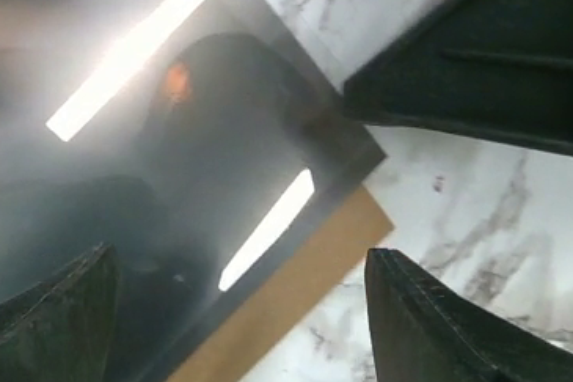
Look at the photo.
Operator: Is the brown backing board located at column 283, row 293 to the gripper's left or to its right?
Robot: Right, I think.
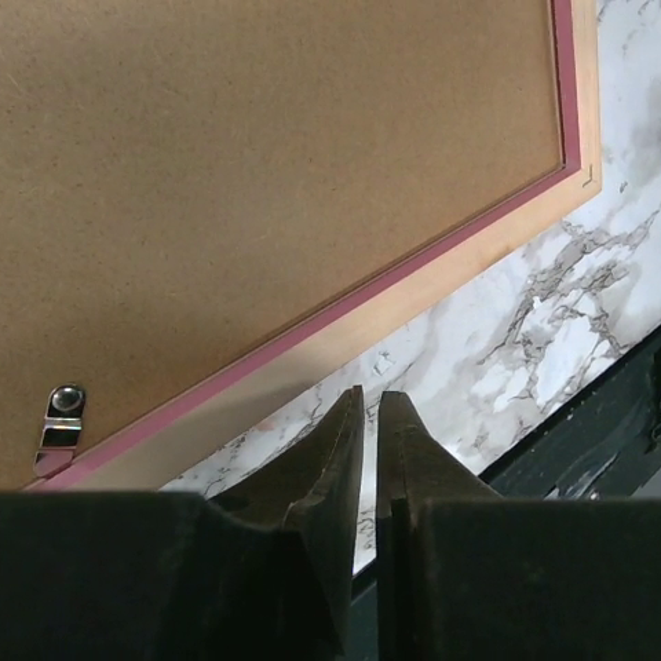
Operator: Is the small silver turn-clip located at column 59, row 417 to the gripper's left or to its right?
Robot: Left, I think.
